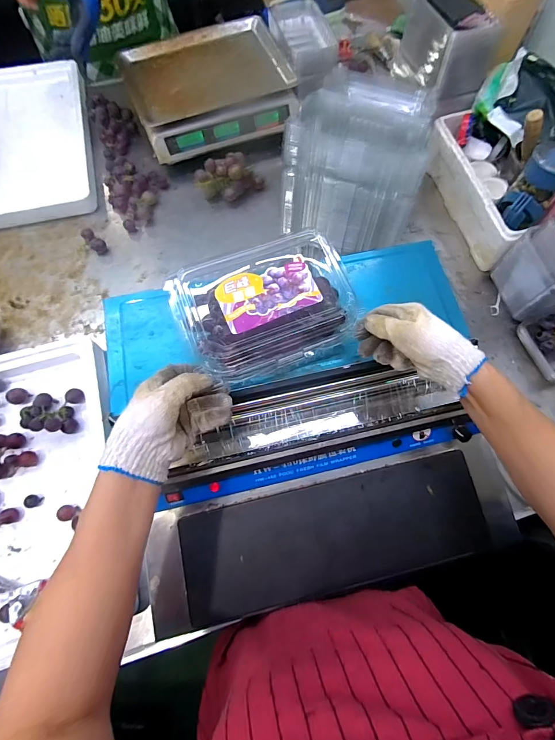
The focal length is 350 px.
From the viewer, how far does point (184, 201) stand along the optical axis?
78.4 cm

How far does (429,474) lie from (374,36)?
115.3cm

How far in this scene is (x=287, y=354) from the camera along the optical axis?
1.420 feet

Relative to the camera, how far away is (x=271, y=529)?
0.465 m

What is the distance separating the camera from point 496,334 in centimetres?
66.8

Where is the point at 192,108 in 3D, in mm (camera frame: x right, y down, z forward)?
(-171, -544, 742)

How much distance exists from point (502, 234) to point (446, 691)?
0.691 metres

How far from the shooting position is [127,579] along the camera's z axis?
31.9 cm

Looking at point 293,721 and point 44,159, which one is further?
point 44,159

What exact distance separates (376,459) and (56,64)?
1.218 metres

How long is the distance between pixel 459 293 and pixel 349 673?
660 millimetres

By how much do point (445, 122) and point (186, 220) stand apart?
0.590 metres

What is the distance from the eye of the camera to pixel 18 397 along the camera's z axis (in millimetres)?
627

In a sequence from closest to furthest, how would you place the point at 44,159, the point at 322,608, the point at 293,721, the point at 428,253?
the point at 293,721, the point at 322,608, the point at 428,253, the point at 44,159

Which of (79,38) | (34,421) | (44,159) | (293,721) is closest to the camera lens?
(293,721)

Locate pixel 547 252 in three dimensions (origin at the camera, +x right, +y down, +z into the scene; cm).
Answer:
(44.8, -19.5, 54.8)

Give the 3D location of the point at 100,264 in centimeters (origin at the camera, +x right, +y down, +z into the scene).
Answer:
(-35.6, -21.7, 74.8)

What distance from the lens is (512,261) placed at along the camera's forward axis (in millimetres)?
628

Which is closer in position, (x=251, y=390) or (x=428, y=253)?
(x=251, y=390)

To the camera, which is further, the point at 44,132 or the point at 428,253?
the point at 44,132

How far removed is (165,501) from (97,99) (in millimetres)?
906

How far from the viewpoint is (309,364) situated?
1.522ft

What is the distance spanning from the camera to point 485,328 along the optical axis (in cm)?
67.4
